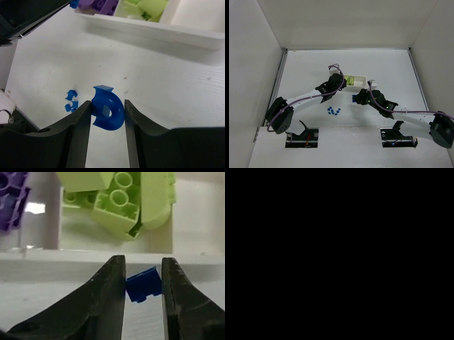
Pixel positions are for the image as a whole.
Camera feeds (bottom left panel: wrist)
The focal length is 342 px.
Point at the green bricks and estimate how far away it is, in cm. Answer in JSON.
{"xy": [113, 183], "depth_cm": 24.5}
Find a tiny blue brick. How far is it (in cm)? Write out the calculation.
Pixel: (142, 282)
Edge pixels: (138, 273), (148, 296)
Size in pixels = sqrt((148 - 138)^2 + (296 - 273)^2) = 25 px
Actual size: about 1.0 cm
Depth = focal length * actual size / size in pixels = 342 * 1.0 / 25 = 13.7 cm
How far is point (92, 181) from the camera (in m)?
0.222
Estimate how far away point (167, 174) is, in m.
0.242
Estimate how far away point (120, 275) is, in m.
0.122
